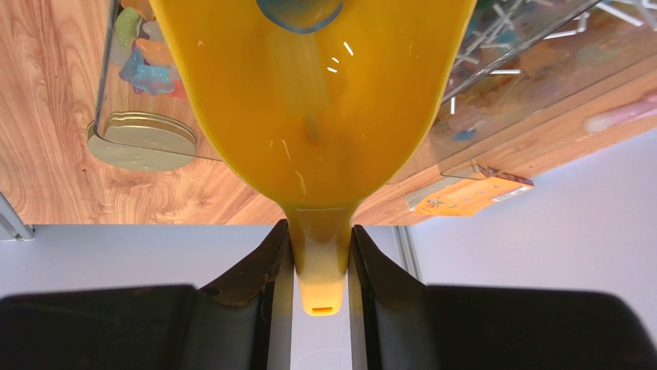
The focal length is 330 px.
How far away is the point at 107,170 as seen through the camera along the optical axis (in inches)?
13.03

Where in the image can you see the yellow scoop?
(312,115)

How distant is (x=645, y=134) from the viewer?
1.501 feet

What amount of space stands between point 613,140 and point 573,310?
586 millimetres

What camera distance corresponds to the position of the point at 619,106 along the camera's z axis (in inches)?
14.30

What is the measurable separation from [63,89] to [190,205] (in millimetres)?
254

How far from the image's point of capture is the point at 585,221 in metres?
0.53

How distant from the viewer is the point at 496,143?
41.5 cm

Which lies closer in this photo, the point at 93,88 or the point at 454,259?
the point at 93,88

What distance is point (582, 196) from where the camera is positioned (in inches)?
20.71

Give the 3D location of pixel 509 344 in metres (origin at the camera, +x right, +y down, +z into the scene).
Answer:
(0.017, 0.015, 0.030)

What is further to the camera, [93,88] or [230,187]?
[230,187]

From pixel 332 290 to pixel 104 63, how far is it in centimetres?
20.0

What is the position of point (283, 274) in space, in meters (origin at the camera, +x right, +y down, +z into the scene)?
(-0.011, 0.025, 0.091)

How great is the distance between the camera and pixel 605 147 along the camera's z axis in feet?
1.60

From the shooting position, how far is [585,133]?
428mm

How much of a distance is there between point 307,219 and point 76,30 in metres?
0.18

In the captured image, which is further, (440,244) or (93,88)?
(440,244)
